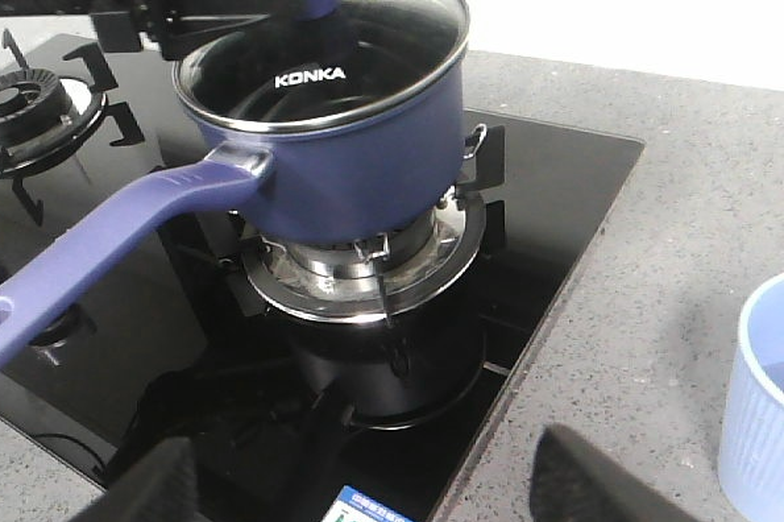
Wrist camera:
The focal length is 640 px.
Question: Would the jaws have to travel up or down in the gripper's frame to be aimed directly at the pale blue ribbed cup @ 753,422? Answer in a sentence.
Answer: In the end effector's frame, pointing straight at the pale blue ribbed cup @ 753,422 requires the gripper to move down.

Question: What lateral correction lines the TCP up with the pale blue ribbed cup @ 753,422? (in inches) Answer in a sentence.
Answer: The off-center distance of the pale blue ribbed cup @ 753,422 from the gripper centerline is 5.9 inches right.

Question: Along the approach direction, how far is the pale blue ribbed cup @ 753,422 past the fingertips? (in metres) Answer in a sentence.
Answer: In the pointing direction, the distance still to close between the jaws and the pale blue ribbed cup @ 753,422 is 0.118 metres.

